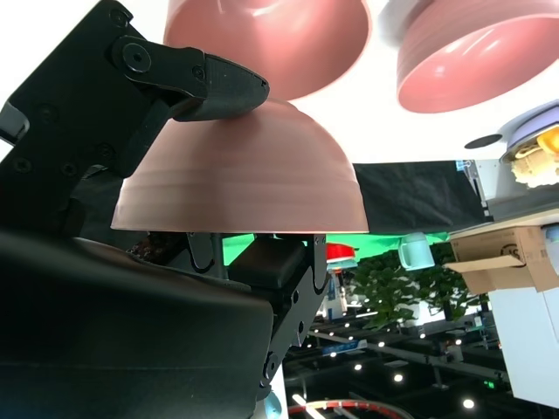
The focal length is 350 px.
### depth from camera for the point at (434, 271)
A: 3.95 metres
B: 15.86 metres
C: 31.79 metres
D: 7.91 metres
A: 3.95 metres

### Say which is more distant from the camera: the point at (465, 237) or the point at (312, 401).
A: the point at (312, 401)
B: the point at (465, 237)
A: the point at (312, 401)

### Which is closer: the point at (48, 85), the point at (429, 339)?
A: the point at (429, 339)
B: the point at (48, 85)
B: the point at (48, 85)

